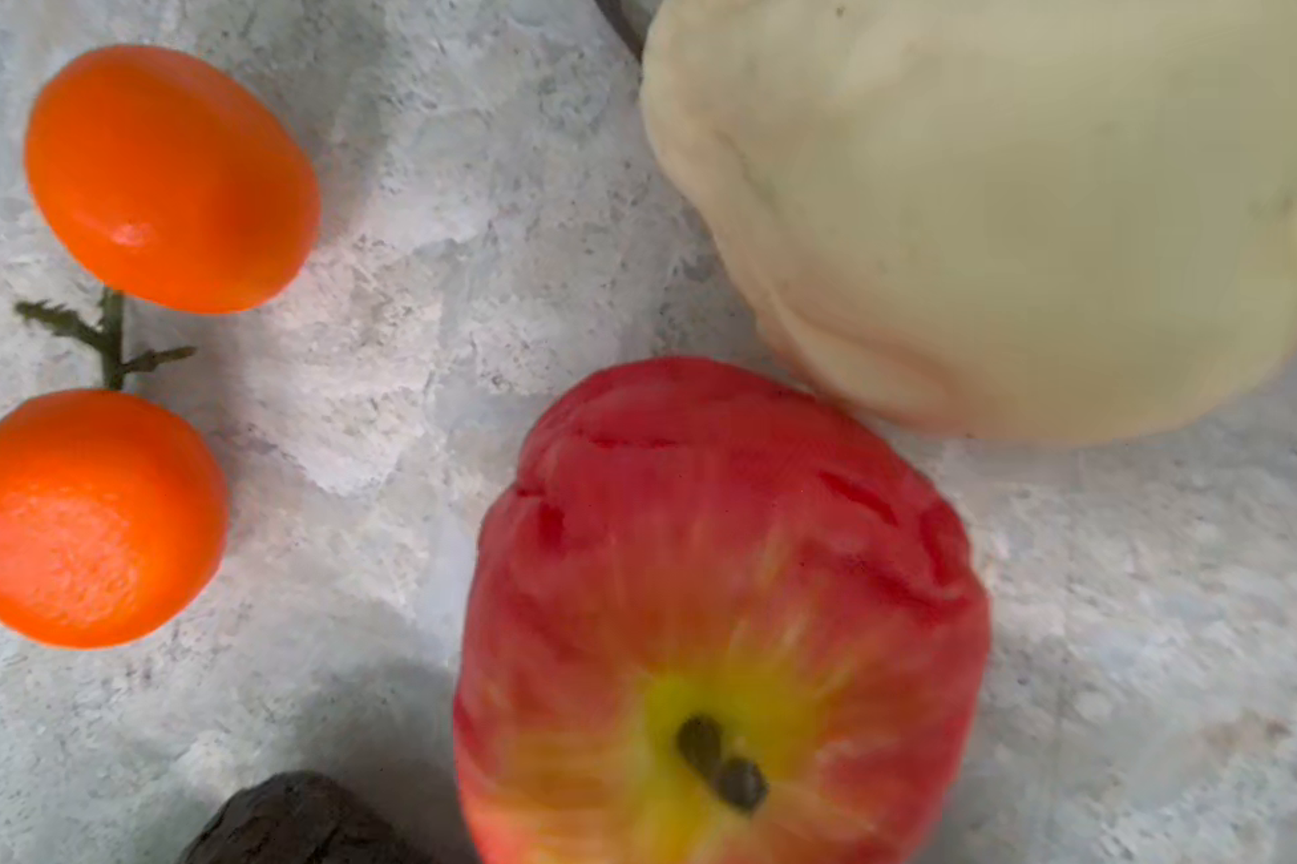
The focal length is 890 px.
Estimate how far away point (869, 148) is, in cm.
9.2
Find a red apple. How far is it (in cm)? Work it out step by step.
Position in the image: (730, 613)
Endpoints: (475, 578), (957, 764)
Span in the image = √((957 − 475)² + (764 − 578)²) = 517 px
True span ≈ 5.6 cm
Depth = focal length × true span / span in the image = 890 × 5.6 / 517 = 9.6 cm
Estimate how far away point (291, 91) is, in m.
0.17
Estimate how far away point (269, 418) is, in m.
0.17
